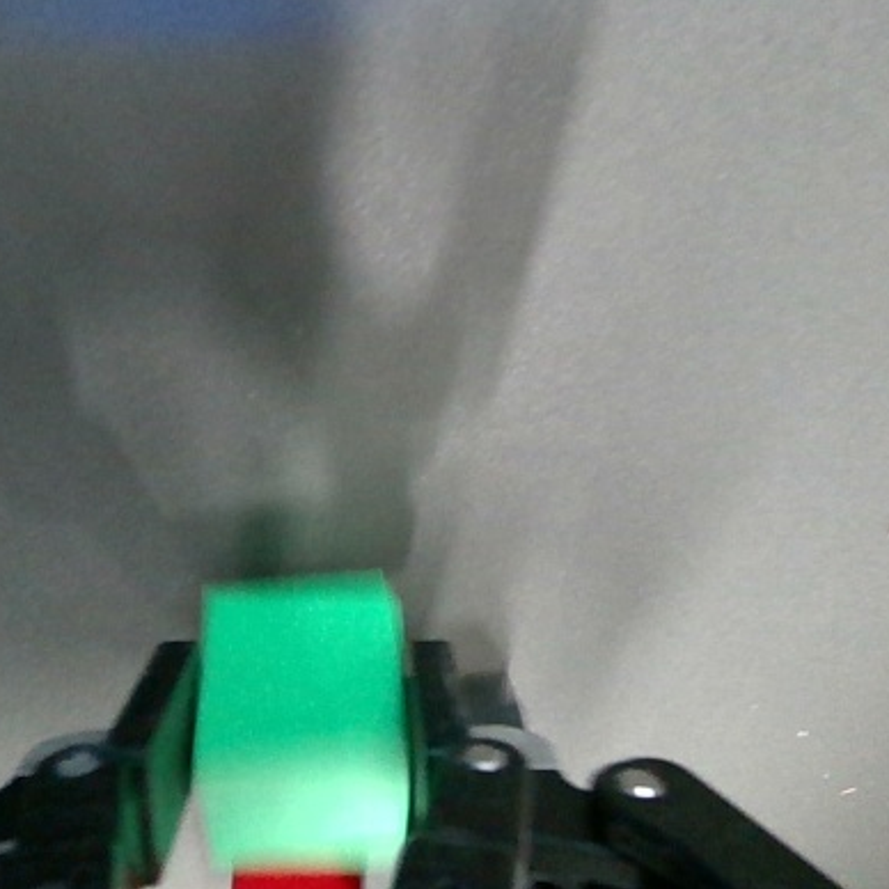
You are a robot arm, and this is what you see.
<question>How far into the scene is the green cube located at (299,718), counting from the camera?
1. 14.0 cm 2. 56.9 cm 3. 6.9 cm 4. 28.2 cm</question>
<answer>1</answer>
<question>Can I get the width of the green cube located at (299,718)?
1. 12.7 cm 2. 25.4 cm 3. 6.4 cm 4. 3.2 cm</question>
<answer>4</answer>
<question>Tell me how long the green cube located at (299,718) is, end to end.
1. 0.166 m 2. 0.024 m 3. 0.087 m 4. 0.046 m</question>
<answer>4</answer>
